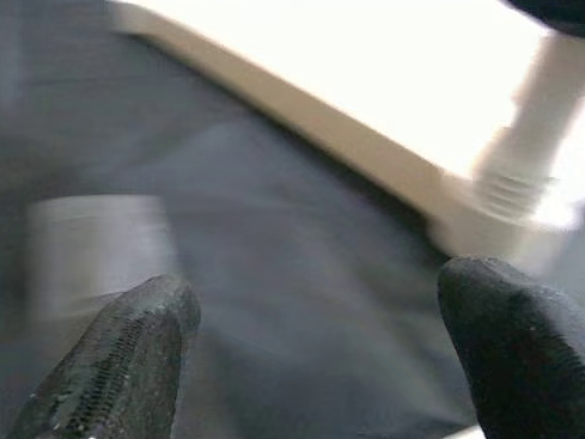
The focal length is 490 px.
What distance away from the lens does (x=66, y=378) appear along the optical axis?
0.064m

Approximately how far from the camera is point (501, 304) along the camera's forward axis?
7.8 cm

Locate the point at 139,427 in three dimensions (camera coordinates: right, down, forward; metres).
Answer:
(-0.022, 0.029, 0.068)

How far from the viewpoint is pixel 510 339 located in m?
0.074

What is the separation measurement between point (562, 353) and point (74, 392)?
0.064 m

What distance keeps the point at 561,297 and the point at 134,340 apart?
6.4 cm

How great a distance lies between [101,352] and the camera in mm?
68

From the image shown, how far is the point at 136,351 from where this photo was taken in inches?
2.75

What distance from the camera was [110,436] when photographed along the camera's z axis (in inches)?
2.34

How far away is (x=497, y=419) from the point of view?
0.254 ft

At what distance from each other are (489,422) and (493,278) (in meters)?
0.024

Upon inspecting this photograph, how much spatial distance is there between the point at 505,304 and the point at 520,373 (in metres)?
0.011

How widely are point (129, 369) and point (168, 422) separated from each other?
0.063 ft

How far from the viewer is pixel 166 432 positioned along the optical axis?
3.16 inches

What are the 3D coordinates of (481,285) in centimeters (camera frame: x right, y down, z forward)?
(3.3, 1.2, 8.6)

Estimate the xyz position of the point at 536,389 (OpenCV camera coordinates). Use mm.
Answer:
(34, 24, 68)

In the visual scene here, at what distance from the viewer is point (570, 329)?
0.067 meters
